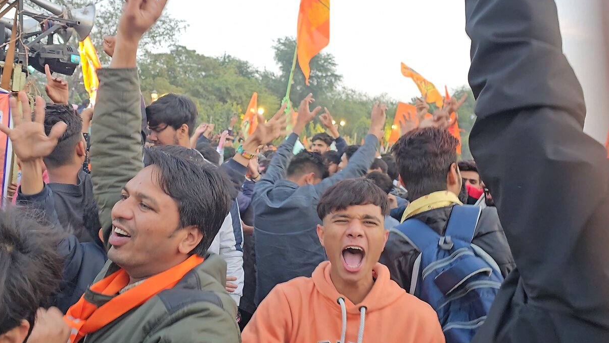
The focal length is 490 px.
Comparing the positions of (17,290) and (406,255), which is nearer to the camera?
(17,290)

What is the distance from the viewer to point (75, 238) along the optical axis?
6.74 ft

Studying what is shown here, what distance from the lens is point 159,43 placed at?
85.3 feet

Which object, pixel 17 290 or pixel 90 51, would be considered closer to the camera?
pixel 17 290

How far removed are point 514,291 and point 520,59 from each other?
41 cm

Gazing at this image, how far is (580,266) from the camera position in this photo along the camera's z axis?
67 centimetres

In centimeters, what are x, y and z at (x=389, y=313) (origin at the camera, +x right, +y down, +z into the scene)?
(34, 57, 197)

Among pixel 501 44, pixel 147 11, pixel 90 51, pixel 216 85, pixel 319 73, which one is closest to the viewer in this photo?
pixel 501 44

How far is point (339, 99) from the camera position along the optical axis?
5606cm

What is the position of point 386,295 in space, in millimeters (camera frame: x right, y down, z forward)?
(336, 507, 2008)

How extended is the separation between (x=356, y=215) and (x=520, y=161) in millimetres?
1663

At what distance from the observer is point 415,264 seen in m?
2.07

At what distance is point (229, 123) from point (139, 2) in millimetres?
30929

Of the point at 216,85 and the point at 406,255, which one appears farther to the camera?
the point at 216,85

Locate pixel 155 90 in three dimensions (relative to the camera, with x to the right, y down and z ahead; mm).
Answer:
(-8789, -4781, 28688)

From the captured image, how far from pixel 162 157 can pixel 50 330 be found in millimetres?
651

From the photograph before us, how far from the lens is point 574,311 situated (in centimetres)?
70

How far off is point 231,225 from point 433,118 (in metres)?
1.54

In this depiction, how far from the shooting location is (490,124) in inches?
30.0

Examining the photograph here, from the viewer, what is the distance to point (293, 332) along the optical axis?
1.98m

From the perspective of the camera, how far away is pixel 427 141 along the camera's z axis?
8.03 ft

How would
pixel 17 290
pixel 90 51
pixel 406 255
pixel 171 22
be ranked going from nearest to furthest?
1. pixel 17 290
2. pixel 406 255
3. pixel 90 51
4. pixel 171 22

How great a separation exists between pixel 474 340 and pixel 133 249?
109 cm
